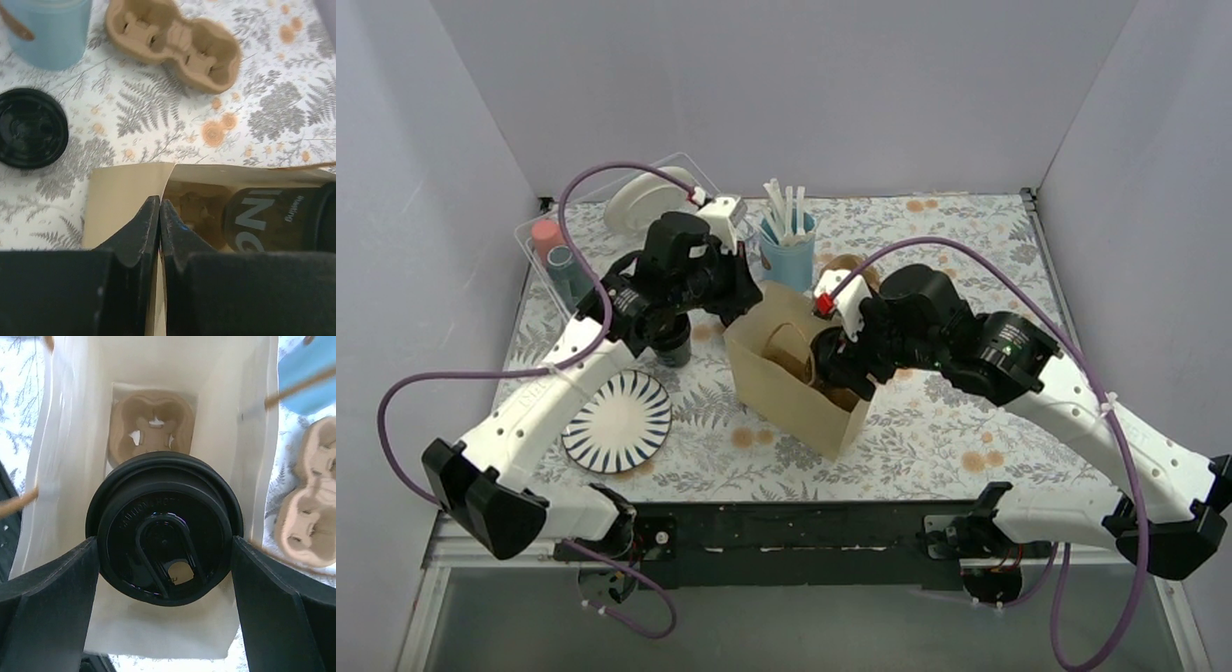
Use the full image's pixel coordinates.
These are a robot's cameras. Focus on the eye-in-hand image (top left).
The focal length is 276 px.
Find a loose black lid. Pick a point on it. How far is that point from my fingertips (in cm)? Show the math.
Where the fingertips would meet: pixel (159, 203), depth ≈ 14.9 cm
Loose black lid: pixel (24, 127), depth ≈ 31.0 cm
Forward = object depth - fingertip depth = 31.0 - 14.9 = 16.1 cm
Right of the fingertips ≈ -15.5 cm
Down from the fingertips ≈ -6.7 cm
Distance = √(forward² + right² + down²) = √(16.1² + (-15.5)² + (-6.7)²) = 23.3 cm
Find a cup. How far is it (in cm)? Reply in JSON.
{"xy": [293, 220], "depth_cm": 20.2}
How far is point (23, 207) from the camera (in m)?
0.365
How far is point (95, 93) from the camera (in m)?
0.410
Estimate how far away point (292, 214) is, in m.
0.205
